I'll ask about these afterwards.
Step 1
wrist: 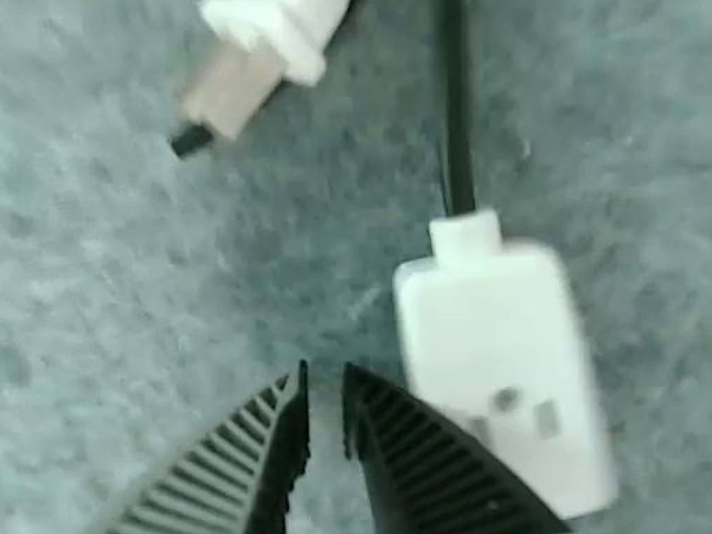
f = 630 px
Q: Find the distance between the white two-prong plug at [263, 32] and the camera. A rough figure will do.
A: 9 cm.
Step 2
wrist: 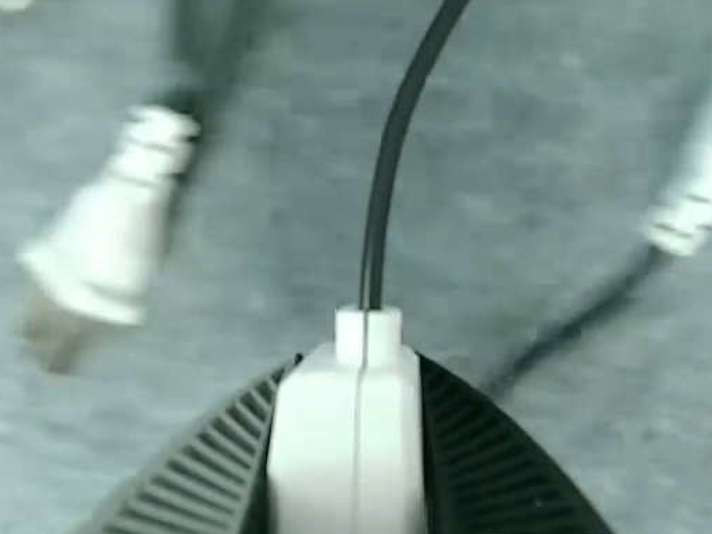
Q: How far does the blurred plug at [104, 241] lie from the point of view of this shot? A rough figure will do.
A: 11 cm.
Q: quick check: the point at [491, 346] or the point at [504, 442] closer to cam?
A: The point at [504, 442].
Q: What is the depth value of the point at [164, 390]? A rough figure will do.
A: 13 cm.
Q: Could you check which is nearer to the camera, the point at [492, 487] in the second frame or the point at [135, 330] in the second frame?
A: The point at [492, 487] in the second frame.
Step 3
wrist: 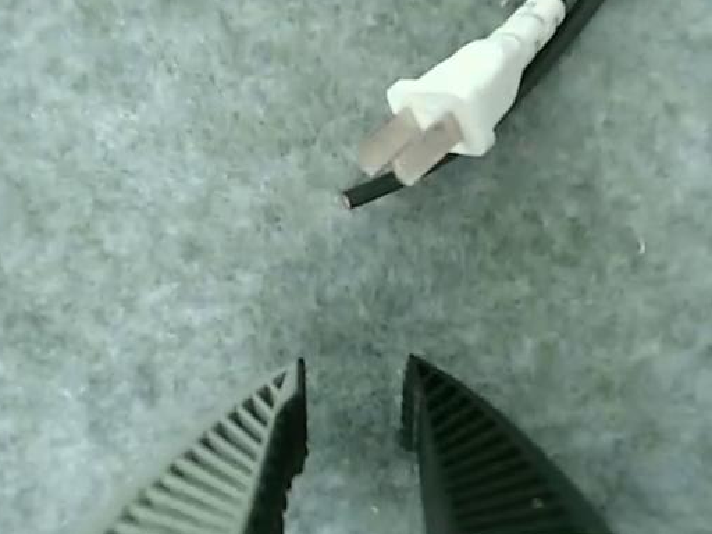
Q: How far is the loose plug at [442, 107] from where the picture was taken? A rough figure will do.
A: 11 cm.
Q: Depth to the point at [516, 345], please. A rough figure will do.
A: 12 cm.
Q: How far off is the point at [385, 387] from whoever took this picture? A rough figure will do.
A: 12 cm.
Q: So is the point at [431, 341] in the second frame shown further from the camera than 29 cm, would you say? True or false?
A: False.
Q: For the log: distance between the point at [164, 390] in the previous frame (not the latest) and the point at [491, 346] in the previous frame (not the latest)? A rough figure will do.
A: 7 cm.
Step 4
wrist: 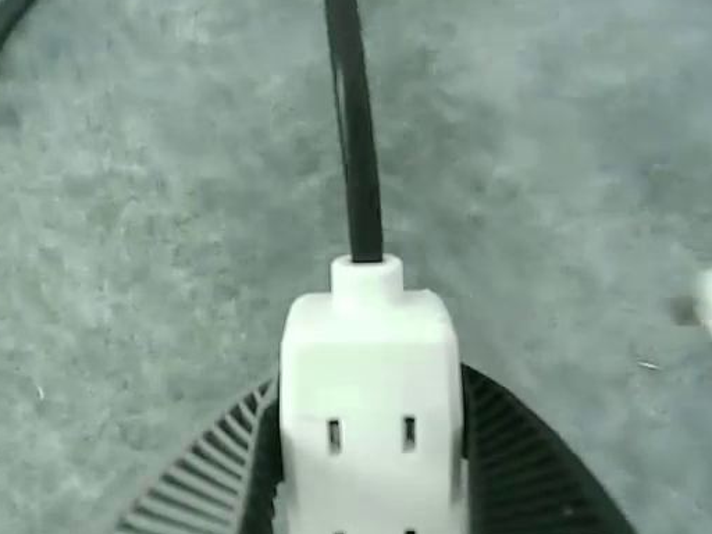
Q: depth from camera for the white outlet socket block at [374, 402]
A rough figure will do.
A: 9 cm.
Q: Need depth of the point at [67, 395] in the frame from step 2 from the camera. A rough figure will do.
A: 13 cm.
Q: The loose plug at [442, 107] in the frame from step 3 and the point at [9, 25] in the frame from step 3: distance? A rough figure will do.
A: 8 cm.
